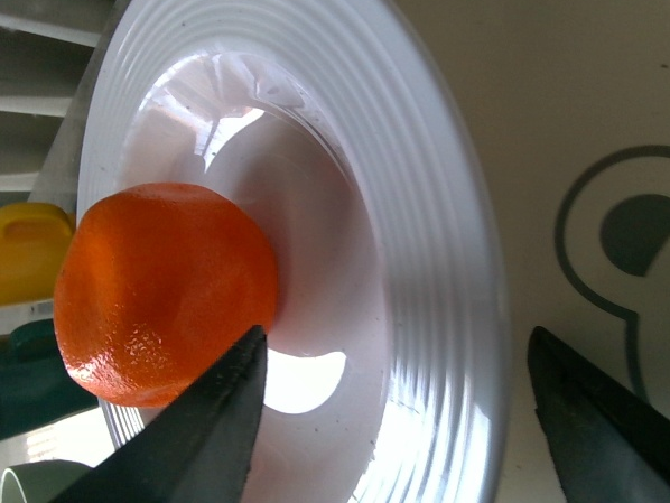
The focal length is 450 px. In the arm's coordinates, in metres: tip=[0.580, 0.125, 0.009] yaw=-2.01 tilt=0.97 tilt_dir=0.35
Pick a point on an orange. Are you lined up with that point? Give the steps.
Orange: pixel (168, 276)
Where the gripper would land if lowered vertically: (393, 339)
Offset right in the picture: about -0.058 m
Offset up in the picture: about 0.014 m
Picture right, in the arm's axes = (cos(yaw), sin(yaw)) = (cos(-2.01), sin(-2.01)) = (-0.425, -0.905)
Picture up, in the arm's axes = (-sin(yaw), cos(yaw)) = (0.905, -0.425)
Move = offset right * picture right + offset up * picture up = -0.058 * (-0.425, -0.905) + 0.014 * (0.905, -0.425) = (0.037, 0.047) m
Goal = tip + move = (0.580, 0.125) + (0.037, 0.047) = (0.617, 0.172) m
Distance to move = sqrt(0.037^2 + 0.047^2) = 0.060 m
Lined up (within 0.02 m)? 0.060 >= 0.02, so no
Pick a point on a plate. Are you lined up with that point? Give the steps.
Plate: pixel (277, 119)
Where the gripper would land if lowered vertically: (393, 339)
Offset right in the picture: about -0.055 m
Offset up in the picture: about 0.066 m
Picture right, in the arm's axes = (cos(yaw), sin(yaw)) = (cos(-2.01), sin(-2.01)) = (-0.425, -0.905)
Picture up, in the arm's axes = (-sin(yaw), cos(yaw)) = (0.905, -0.425)
Move = offset right * picture right + offset up * picture up = -0.055 * (-0.425, -0.905) + 0.066 * (0.905, -0.425) = (0.083, 0.022) m
Goal = tip + move = (0.580, 0.125) + (0.083, 0.022) = (0.663, 0.147) m
Distance to move = sqrt(0.083^2 + 0.022^2) = 0.086 m
Lined up (within 0.02 m)? 0.086 >= 0.02, so no
